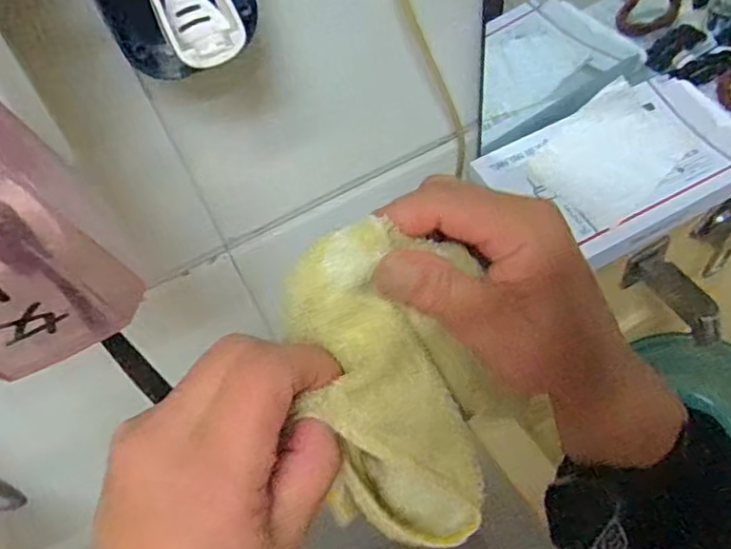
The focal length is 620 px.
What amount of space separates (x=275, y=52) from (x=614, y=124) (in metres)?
0.282

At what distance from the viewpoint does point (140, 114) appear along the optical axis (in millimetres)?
353

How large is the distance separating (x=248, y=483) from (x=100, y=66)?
23.4 cm

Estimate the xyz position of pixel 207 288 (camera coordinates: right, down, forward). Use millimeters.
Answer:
(-113, 12, 463)

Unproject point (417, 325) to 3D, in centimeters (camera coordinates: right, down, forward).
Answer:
(2.1, 2.1, 24.2)

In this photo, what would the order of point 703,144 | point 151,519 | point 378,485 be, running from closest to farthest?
1. point 151,519
2. point 378,485
3. point 703,144

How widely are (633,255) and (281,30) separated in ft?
1.691

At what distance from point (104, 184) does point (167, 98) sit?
0.059 meters

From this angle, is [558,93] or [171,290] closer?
[171,290]

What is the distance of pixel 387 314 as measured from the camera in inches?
8.87

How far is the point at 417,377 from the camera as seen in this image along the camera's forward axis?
0.226 meters

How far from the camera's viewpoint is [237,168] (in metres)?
0.414

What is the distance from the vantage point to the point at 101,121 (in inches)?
13.44

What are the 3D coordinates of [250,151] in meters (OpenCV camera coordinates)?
(-0.071, -0.076, 0.410)

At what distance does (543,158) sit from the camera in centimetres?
49.1

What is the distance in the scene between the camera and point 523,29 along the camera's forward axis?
0.588 m

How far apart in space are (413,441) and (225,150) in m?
0.242

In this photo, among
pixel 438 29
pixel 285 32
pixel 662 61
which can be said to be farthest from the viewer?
pixel 662 61

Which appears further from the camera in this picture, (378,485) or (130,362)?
(130,362)

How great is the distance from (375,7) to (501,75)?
0.219 meters

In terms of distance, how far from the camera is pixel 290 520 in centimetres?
21.6

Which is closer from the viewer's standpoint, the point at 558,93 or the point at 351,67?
the point at 351,67

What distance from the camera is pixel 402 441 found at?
0.759ft
